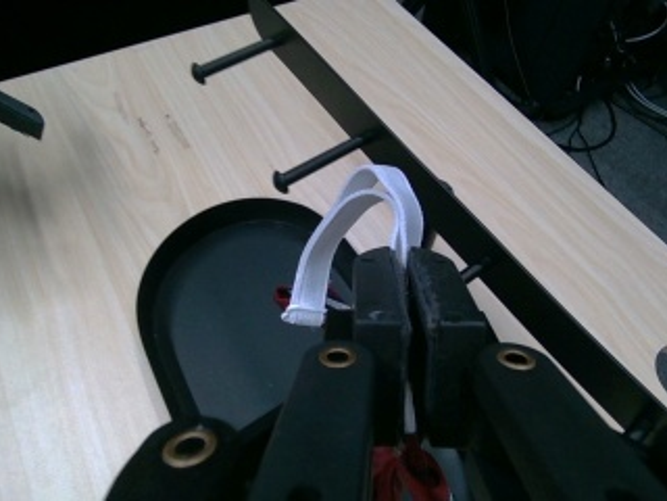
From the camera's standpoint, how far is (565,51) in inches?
46.39

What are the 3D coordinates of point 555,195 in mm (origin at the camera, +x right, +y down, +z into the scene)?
(204, -51, 405)

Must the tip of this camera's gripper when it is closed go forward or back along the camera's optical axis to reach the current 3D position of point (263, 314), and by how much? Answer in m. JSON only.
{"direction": "forward", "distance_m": 0.221}

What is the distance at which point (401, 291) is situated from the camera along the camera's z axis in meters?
0.086

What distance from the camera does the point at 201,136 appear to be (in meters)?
0.428

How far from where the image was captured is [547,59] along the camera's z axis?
48.74 inches

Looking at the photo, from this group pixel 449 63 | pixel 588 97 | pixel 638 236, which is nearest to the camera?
pixel 638 236

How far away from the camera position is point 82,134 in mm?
427

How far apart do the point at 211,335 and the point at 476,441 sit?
27.7 centimetres

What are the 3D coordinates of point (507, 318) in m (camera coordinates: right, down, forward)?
(0.133, 0.052, 0.340)

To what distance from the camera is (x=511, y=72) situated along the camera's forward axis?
1.353 meters

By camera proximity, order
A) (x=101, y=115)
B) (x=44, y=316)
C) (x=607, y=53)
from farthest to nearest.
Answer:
(x=607, y=53)
(x=101, y=115)
(x=44, y=316)

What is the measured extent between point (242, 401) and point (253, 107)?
0.929 ft

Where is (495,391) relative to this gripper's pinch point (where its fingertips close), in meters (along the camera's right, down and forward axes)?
(0.008, 0.013, -0.050)

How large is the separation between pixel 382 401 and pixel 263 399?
0.242m

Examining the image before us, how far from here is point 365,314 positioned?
7.7cm

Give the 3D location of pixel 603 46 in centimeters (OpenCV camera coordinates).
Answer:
(77.6, -58.5, 125.7)

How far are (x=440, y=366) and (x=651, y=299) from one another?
1.203ft

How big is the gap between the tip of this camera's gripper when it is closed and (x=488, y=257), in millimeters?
53

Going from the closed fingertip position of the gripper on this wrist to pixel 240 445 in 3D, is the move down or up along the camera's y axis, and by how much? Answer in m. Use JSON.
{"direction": "down", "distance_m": 0.018}

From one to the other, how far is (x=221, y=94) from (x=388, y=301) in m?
0.430

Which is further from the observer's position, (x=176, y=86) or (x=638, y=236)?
(x=176, y=86)

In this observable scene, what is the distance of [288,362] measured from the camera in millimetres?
315

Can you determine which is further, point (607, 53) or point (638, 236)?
point (607, 53)

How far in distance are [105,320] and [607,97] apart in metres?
1.687

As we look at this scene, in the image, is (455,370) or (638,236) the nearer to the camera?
(455,370)

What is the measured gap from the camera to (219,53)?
0.493m
